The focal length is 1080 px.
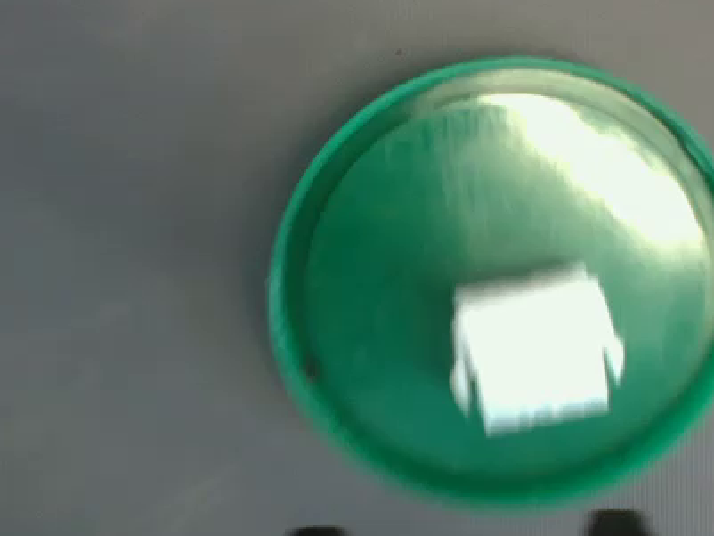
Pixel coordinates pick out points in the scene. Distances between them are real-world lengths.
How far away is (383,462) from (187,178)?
2.57 inches

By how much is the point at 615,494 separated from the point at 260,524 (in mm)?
72

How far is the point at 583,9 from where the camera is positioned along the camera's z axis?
0.19 meters

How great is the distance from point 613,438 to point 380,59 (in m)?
0.09

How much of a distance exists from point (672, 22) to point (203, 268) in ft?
0.31

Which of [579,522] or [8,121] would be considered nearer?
[8,121]

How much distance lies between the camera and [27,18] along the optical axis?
0.18 metres

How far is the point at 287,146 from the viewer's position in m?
0.19

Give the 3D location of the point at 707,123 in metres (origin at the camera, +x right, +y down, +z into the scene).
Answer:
(0.064, -0.026, 0.195)

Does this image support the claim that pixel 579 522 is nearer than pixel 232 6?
No

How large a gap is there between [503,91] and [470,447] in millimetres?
69

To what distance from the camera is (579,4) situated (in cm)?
18.8

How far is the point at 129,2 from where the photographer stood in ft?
0.60

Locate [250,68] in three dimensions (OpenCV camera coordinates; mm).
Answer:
(-18, -34, 187)

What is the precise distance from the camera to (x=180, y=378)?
8.03 inches

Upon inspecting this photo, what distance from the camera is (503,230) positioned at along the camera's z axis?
19.7 centimetres

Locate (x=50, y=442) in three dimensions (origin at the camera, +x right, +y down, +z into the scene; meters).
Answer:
(-0.058, 0.033, 0.207)

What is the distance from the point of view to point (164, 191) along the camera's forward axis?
193 mm

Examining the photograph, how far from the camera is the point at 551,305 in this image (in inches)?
7.63
